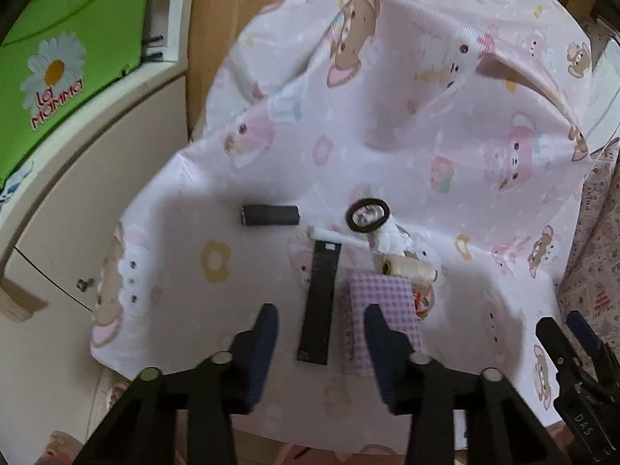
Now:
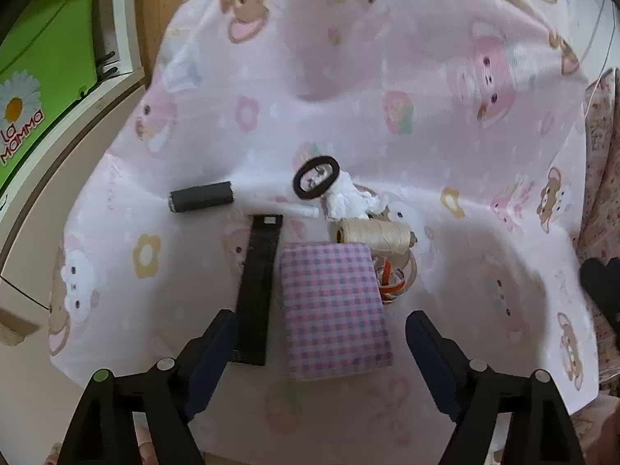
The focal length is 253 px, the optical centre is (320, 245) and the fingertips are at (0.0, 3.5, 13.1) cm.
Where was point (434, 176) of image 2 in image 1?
[453, 224]
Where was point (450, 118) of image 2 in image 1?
[479, 186]
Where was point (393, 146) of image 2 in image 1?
[431, 200]
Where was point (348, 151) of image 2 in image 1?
[395, 197]
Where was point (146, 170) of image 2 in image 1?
[222, 182]
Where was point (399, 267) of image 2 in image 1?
[424, 296]
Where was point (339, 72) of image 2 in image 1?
[406, 134]
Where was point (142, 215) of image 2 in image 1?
[211, 222]
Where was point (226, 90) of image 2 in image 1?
[312, 128]
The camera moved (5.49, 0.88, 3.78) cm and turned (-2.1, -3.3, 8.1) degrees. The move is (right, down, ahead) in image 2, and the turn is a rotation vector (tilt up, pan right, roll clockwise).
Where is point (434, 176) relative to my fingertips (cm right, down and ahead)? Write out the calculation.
Match in image 1: (453, 224)
Lens distortion: too large to triangulate
Estimated depth: about 20.2 cm
Right of the camera: about 10.0 cm
Down from the camera: about -6.1 cm
From the fingertips = (right, down, depth) - fingertips = (10.0, -6.1, 20.2) - (0.0, 3.5, 13.1) = (10.0, -9.6, 7.1) cm
Would the fingertips close on that exact spot? no
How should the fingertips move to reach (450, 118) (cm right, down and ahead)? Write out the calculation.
Match in image 1: (479, 186)
Lens distortion: too large to triangulate
Estimated depth: about 15.2 cm
Right of the camera: about 9.6 cm
Down from the camera: about -9.3 cm
From the fingertips = (right, down, depth) - fingertips = (9.6, -9.3, 15.2) - (0.0, 3.5, 13.1) = (9.6, -12.8, 2.1) cm
Would the fingertips close on that exact spot? no
